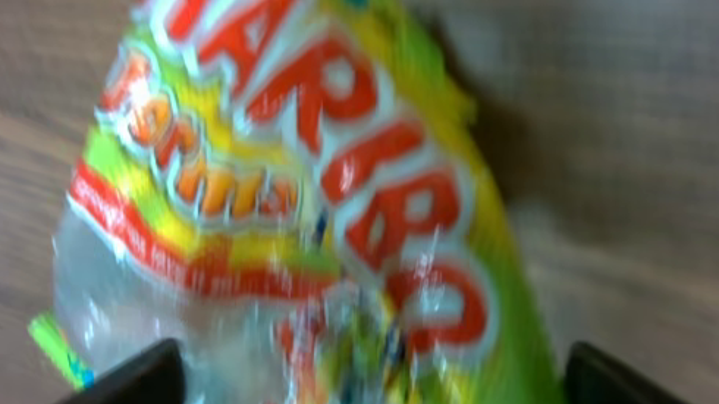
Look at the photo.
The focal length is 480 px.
To aim the arm at the candy bag at pixel 282,235, jog it 0.015 meters to the left and 0.030 meters up.
